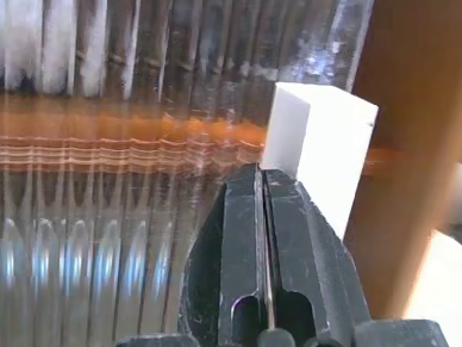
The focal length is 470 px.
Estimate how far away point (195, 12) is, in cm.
15.4
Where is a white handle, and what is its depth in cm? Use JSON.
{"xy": [320, 149], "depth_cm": 11.1}
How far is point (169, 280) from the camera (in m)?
0.191
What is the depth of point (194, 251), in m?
0.082
